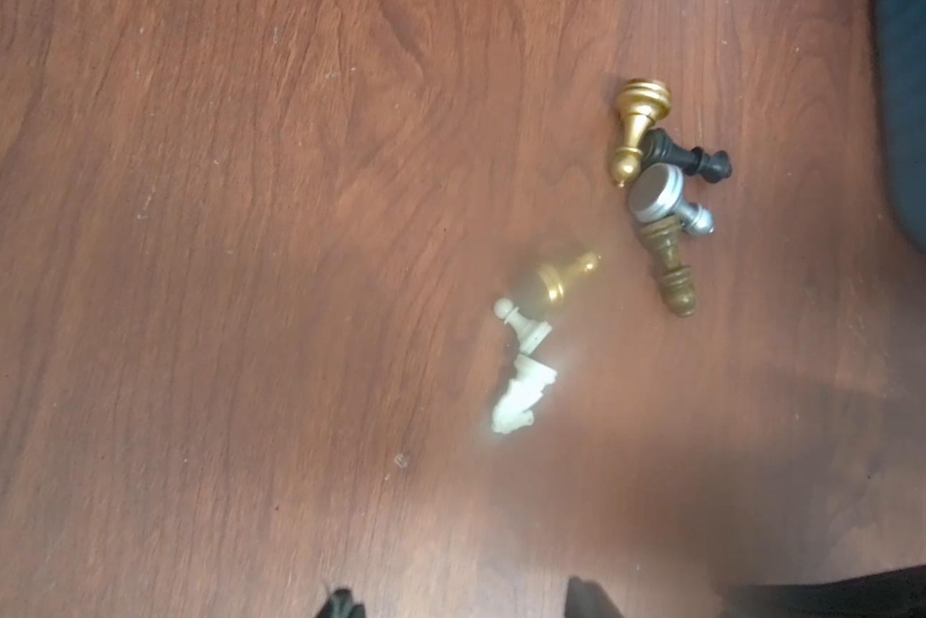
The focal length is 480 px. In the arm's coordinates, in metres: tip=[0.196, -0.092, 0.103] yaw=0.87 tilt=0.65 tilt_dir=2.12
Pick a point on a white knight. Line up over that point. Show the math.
White knight: at (522, 396)
Where the gripper would land: (414, 494)
Gap right in the image ~ 0.041 m
Gap up in the image ~ 0.036 m
Image right, in the arm's axes = (cos(yaw), sin(yaw)) = (cos(0.87), sin(0.87)) = (0.645, 0.764)
Image up, in the arm's axes = (-sin(yaw), cos(yaw)) = (-0.764, 0.645)
Move = gap right * image right + gap up * image up = 0.041 * (0.645, 0.764) + 0.036 * (-0.764, 0.645) = (-0.001, 0.055) m
Target = tip + move = (0.196, -0.092) + (-0.001, 0.055) = (0.195, -0.037) m
Distance to move = sqrt((-0.001)**2 + 0.055**2) = 0.055 m
Already lined up (within 0.02 m)? 0.055 >= 0.02, so no
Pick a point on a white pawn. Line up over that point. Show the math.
White pawn: at (525, 323)
Where the gripper would land: (414, 494)
Gap right in the image ~ 0.045 m
Gap up in the image ~ 0.065 m
Image right, in the arm's axes = (cos(yaw), sin(yaw)) = (cos(0.87), sin(0.87)) = (0.645, 0.764)
Image up, in the arm's axes = (-sin(yaw), cos(yaw)) = (-0.764, 0.645)
Move = gap right * image right + gap up * image up = 0.045 * (0.645, 0.764) + 0.065 * (-0.764, 0.645) = (-0.021, 0.076) m
Target = tip + move = (0.196, -0.092) + (-0.021, 0.076) = (0.175, -0.016) m
Distance to move = sqrt((-0.021)**2 + 0.076**2) = 0.079 m
Already lined up (within 0.02 m)? 0.079 >= 0.02, so no
